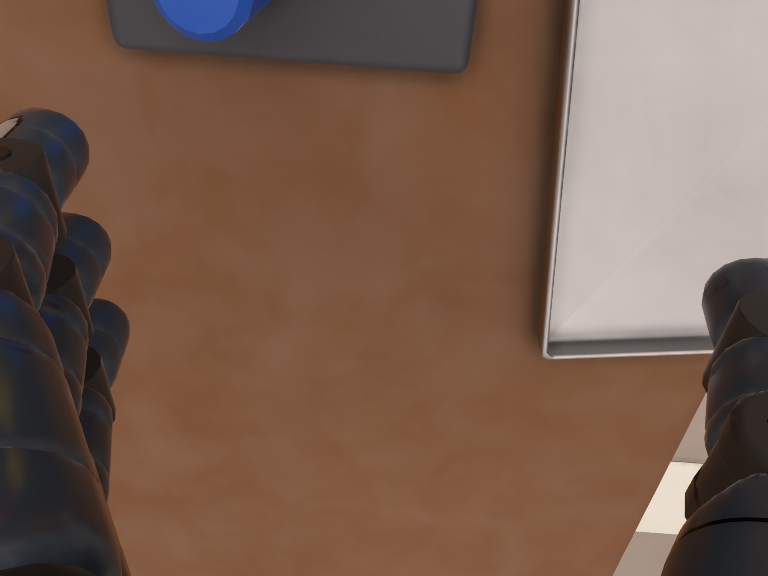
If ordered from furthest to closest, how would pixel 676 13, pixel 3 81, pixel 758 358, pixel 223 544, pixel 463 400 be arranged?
pixel 223 544 > pixel 463 400 > pixel 3 81 > pixel 676 13 > pixel 758 358

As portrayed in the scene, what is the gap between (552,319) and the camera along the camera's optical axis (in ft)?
0.943

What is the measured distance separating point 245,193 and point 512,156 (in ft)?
0.373

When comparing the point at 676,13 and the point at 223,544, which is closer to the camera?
the point at 676,13

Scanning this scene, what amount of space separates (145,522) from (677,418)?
0.336m

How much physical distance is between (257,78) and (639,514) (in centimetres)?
33.8

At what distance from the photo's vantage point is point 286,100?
23.6 cm

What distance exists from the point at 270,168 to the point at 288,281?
5.7 centimetres

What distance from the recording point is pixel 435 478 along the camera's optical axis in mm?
362

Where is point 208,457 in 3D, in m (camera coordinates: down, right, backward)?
(0.101, -0.105, -0.359)

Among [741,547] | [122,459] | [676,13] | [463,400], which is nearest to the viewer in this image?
[741,547]

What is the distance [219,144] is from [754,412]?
214mm

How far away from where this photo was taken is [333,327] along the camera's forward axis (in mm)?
299

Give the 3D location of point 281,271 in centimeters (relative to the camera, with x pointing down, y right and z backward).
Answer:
(-0.8, -4.8, -28.1)

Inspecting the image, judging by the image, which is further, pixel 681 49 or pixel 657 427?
pixel 657 427

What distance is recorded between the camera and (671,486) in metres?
1.576

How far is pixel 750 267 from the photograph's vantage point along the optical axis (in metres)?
0.127

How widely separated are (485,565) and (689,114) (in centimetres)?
31.9

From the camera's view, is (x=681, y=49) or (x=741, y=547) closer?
(x=741, y=547)

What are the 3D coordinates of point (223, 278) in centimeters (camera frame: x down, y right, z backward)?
(-0.4, -7.6, -28.5)

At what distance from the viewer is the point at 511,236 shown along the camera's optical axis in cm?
26.6

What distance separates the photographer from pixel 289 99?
0.235 m

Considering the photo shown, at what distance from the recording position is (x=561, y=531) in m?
0.388
